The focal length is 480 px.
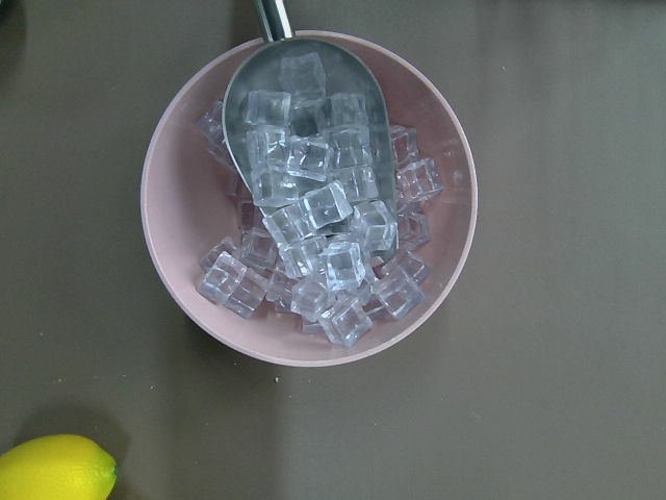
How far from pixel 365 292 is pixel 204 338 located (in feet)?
0.499

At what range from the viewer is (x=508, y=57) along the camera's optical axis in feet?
1.266

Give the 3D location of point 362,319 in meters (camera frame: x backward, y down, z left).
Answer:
(-0.305, 0.045, -0.018)

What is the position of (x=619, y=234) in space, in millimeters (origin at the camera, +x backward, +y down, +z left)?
(-380, -11, -226)

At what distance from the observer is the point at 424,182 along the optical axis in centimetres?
32.9

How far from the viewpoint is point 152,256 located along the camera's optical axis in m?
0.286

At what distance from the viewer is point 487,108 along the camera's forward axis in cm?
38.5

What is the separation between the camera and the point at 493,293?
1.247ft

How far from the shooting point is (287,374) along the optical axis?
38.0 cm

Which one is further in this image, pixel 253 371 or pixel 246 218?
pixel 253 371

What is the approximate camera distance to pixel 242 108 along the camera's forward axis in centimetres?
29.3

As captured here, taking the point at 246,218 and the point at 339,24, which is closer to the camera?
the point at 246,218

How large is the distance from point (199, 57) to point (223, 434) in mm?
302

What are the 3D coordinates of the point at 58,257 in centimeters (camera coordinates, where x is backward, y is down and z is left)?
(-38.4, 0.7, 22.0)

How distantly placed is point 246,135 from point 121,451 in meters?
0.269

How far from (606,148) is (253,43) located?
28.4cm

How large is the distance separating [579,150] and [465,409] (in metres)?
0.224

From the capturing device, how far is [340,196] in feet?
0.951

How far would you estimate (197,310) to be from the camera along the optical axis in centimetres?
29.1

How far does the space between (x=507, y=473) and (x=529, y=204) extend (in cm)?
21.2
